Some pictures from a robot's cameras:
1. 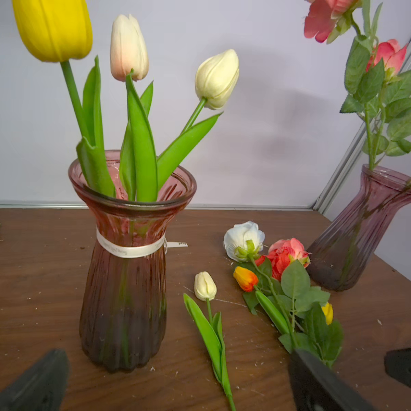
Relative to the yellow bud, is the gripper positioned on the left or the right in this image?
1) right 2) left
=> 1)
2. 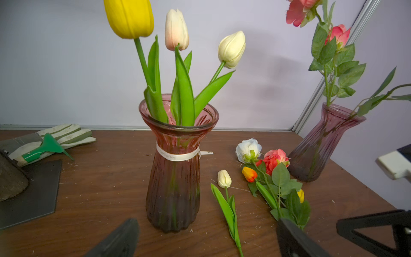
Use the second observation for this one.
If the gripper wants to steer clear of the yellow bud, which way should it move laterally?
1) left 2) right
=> 2)
